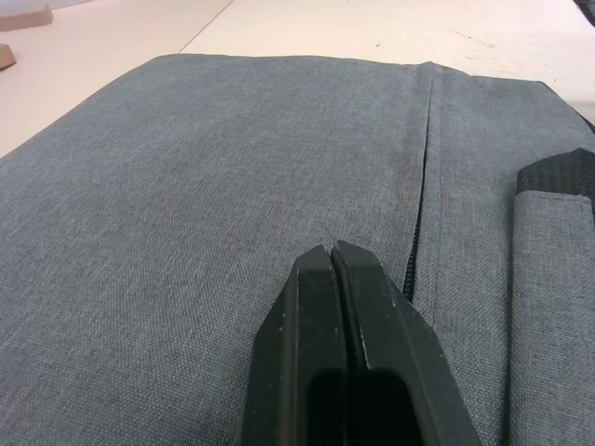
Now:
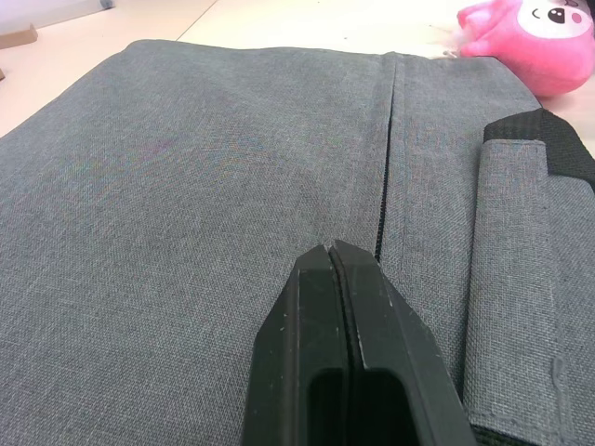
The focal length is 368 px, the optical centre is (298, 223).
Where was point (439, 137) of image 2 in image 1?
[482, 171]
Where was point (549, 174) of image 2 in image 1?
out of view
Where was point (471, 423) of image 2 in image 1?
out of view
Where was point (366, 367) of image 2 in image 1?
on the gripper
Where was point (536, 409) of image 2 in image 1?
out of view
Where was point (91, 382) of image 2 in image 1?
out of view
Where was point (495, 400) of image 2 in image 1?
out of view
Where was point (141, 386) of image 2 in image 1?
out of view
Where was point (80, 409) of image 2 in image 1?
out of view
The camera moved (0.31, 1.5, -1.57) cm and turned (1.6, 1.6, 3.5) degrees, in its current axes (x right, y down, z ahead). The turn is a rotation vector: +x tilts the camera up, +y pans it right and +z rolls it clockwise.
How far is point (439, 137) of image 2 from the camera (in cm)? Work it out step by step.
Match in image 1: (482, 171)
Lens distortion: small
Corrected for the turn = (482, 171) rotated by (-1.6, -1.6, -3.5) degrees = (466, 171)
Shift in y = 171 - 137 = 34 px
Pixels from centre = 171 - 223 = -52 px
Depth = (focal length × move down - pixels from centre × move ahead) / shift = (368 × 1.5 - (-52) × (-1.57)) / 34 = (552 - 81.64) / 34 = 470.36 / 34 = 13.8 cm
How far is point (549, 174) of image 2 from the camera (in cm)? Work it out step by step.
Match in image 1: out of view, so can't triangulate
Estimated depth ≈ 11.7 cm
